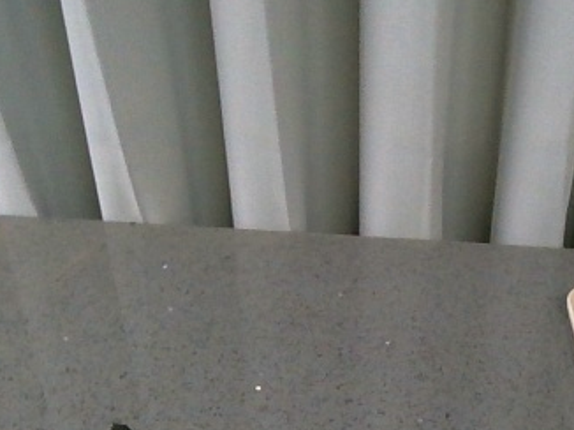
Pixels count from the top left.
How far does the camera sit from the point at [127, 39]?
646 millimeters

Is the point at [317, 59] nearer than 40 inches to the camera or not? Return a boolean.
True

